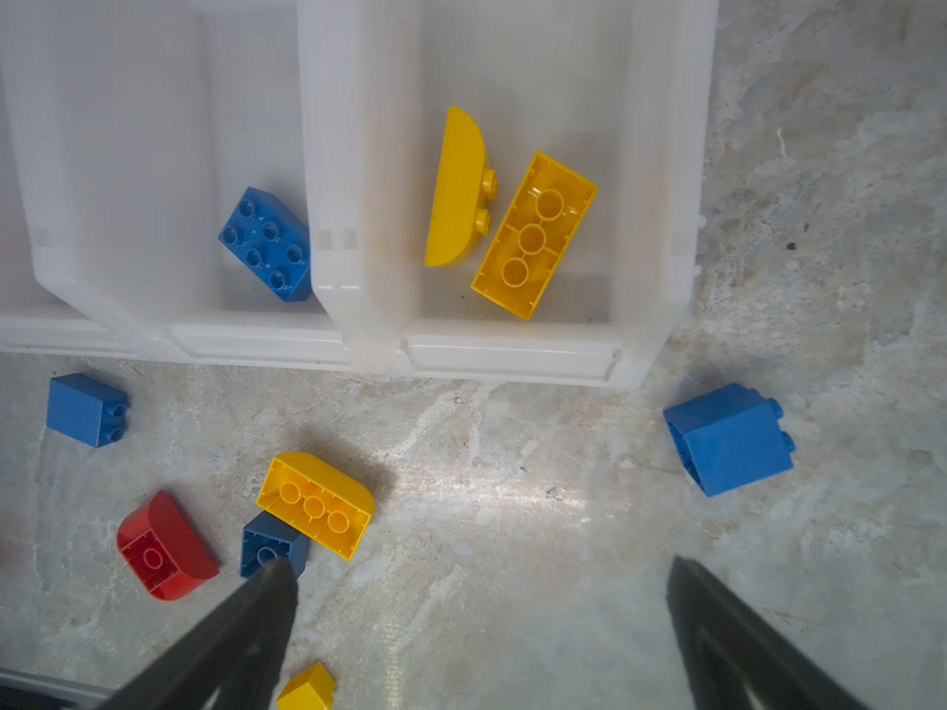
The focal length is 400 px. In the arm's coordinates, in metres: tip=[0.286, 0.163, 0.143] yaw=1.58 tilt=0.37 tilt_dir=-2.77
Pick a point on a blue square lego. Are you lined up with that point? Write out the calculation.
Blue square lego: pixel (87, 407)
Spot straight below the gripper: (525, 421)
Error right in the image ≈ -0.269 m
Error up in the image ≈ -0.001 m
Image right, in the arm's axes = (cos(yaw), sin(yaw)) = (cos(1.58), sin(1.58)) = (-0.009, 1.000)
Image up, in the arm's axes = (-sin(yaw), cos(yaw)) = (-1.000, -0.009)
Move = error right × image right + error up × image up = -0.269 × (-0.009, 1.000) + (-0.001) × (-1.000, -0.009) = (0.003, -0.269) m
Target = tip + move = (0.286, 0.163) + (0.003, -0.269) = (0.289, -0.106) m
Distance to move = √(0.003² + (-0.269)²) = 0.269 m
Lined up (within 0.02 m)? 0.269 ≥ 0.02, so no
